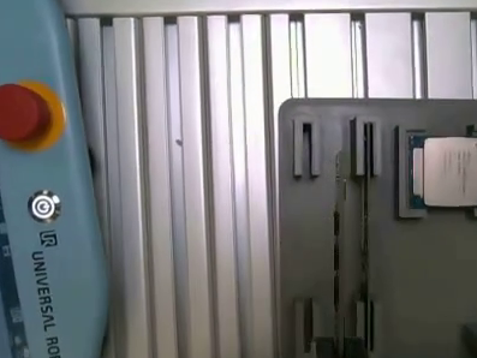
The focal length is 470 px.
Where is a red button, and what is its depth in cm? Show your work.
Pixel: (16, 114)
Edge pixels: (16, 84), (16, 141)
Span in pixels = 141 - 84 = 57 px
True span ≈ 2.9 cm
Depth = focal length × true span / span in pixels = 470 × 2.9 / 57 = 23.9 cm
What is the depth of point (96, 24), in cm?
30.1
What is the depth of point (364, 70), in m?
0.314
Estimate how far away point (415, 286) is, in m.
0.310
